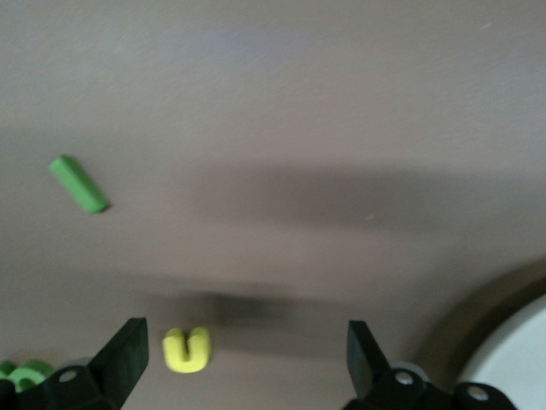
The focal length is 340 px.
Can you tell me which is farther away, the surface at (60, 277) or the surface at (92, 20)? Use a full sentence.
Comparing how far the surface at (60, 277) and the surface at (92, 20) are from the camera, the farther is the surface at (60, 277).

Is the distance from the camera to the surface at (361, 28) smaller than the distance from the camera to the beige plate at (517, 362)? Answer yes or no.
Yes

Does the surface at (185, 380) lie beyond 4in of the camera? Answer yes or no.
Yes

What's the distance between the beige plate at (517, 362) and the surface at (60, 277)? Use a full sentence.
The Euclidean distance from the beige plate at (517, 362) to the surface at (60, 277) measures 10.2in.

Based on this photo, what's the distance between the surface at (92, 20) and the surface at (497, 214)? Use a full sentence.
The actual distance between the surface at (92, 20) and the surface at (497, 214) is close to 8.9in.

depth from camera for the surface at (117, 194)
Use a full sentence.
The surface at (117, 194) has a depth from the camera of 7.0in.

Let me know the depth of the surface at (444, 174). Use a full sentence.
The surface at (444, 174) has a depth from the camera of 6.8in.

